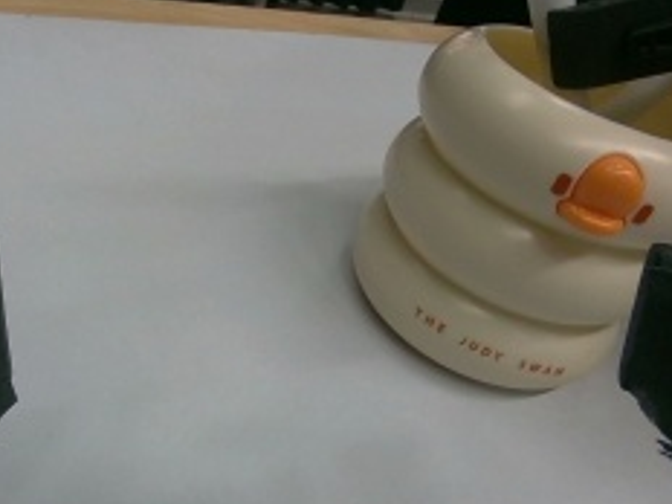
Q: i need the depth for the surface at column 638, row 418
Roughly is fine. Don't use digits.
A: twenty-five centimetres
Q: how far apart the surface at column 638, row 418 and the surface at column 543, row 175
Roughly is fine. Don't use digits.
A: twelve centimetres
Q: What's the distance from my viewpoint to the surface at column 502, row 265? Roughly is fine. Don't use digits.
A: nineteen centimetres
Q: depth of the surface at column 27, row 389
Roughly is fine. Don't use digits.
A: seventeen centimetres
